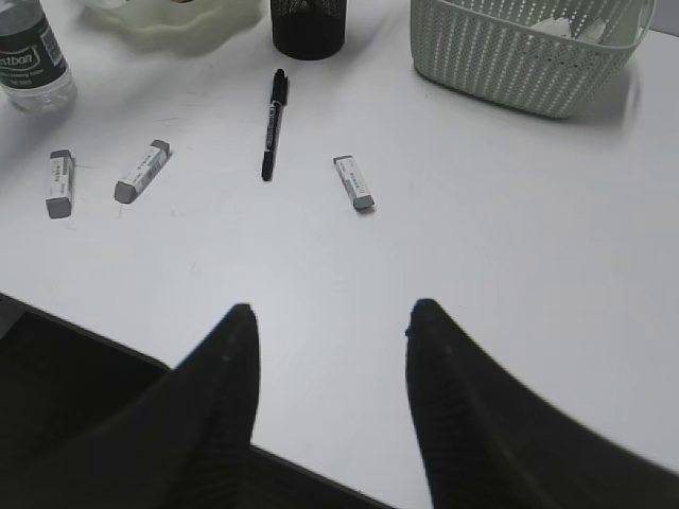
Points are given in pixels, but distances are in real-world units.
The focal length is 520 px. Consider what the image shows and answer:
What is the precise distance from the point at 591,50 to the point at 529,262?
175 millimetres

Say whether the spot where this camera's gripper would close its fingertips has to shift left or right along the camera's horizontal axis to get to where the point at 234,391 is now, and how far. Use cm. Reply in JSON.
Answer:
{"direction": "left", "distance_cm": 1.8}

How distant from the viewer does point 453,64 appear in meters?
0.468

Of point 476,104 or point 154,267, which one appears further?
point 476,104

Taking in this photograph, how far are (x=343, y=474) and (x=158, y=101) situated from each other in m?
0.345

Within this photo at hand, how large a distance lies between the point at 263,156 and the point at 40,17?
0.195m

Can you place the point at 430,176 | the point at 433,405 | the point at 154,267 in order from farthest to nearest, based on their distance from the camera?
the point at 430,176
the point at 154,267
the point at 433,405

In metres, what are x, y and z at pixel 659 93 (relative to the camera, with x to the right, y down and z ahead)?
(0.309, -0.138, 0.510)

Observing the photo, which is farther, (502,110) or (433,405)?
(502,110)

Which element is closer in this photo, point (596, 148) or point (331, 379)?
point (331, 379)

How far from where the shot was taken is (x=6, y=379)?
3.484ft

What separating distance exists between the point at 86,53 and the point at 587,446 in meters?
0.544

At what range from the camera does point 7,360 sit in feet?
3.541

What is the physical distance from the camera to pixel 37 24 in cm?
39.7

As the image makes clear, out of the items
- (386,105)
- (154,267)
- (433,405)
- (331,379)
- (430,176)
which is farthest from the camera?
(386,105)

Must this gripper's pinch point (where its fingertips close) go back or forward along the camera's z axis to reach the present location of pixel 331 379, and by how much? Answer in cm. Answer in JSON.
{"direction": "forward", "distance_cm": 20.9}

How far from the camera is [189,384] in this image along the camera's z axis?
0.084 meters

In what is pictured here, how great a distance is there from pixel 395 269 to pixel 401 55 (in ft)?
0.822

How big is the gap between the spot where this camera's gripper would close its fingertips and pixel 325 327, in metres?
0.232

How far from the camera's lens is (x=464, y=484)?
80mm

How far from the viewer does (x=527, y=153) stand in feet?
1.490

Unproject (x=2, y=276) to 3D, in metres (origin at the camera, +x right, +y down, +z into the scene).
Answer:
(-0.233, 0.028, 0.361)

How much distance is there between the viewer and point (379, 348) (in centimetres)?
34.3

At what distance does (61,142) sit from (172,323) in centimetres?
19.9

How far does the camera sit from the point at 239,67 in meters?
0.496

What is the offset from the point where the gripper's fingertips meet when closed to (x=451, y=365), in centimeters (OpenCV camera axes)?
(2.0, -0.3, -3.2)

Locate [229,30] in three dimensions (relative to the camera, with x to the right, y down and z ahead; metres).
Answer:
(-0.113, -0.206, 0.526)
